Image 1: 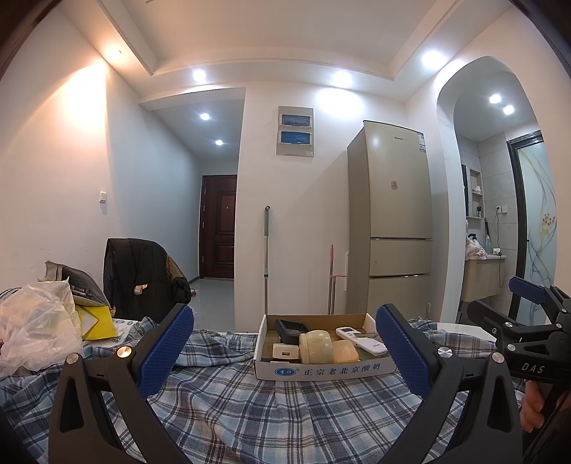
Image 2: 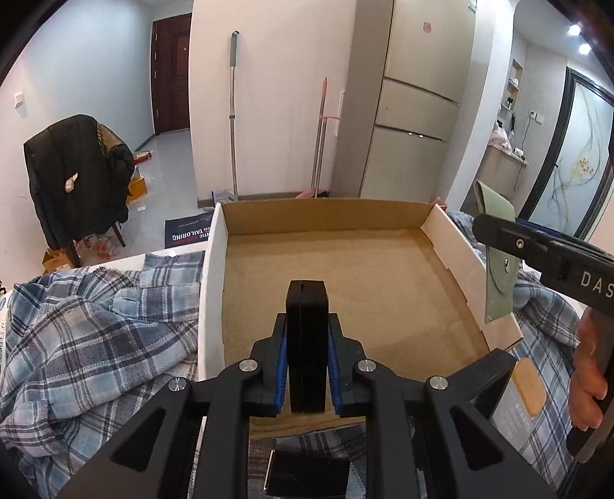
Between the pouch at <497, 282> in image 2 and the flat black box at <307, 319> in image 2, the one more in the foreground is the flat black box.
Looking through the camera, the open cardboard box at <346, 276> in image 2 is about 0.21 m away.
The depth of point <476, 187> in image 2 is 0.12 m.
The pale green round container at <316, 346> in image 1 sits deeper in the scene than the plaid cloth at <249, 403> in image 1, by 0.07 m.
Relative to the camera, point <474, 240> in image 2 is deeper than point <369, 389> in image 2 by 0.22 m.
